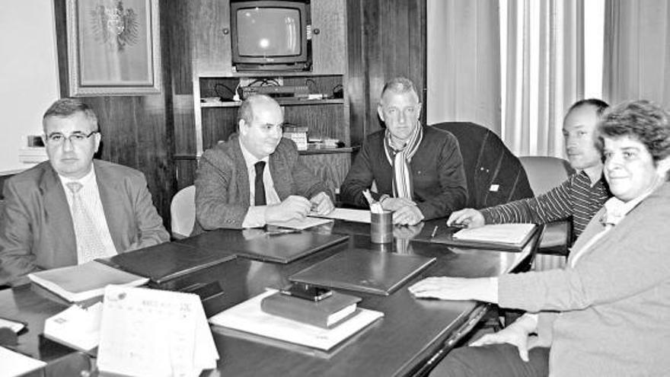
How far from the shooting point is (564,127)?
2461 mm

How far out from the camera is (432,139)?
3.07 metres

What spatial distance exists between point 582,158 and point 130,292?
1802 millimetres

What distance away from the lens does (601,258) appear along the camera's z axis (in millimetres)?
1477

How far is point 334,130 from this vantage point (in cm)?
479

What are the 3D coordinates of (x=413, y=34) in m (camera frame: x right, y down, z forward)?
(0.57, -1.12, 4.71)

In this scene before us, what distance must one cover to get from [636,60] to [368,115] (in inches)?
69.5

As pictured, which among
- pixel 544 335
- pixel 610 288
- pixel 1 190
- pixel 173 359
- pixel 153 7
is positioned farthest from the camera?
pixel 153 7

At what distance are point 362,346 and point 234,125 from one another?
146 inches

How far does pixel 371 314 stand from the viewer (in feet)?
4.55

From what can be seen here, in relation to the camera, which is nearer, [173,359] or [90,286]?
[173,359]

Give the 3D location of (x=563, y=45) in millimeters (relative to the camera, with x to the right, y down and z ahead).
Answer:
(1480, -929, 4211)

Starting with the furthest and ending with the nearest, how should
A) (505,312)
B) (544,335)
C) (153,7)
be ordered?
(153,7), (505,312), (544,335)

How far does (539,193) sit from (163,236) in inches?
76.4

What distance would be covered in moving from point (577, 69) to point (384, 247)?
2.70 m

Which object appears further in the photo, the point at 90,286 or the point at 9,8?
the point at 9,8

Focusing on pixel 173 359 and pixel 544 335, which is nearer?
pixel 173 359

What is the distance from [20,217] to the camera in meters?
2.08

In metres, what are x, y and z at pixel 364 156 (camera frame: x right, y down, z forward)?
(0.14, -0.16, 3.21)

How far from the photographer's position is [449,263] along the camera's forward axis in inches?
72.7

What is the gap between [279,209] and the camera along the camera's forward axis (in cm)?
234

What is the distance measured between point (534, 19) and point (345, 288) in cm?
332

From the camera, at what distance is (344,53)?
14.7 ft
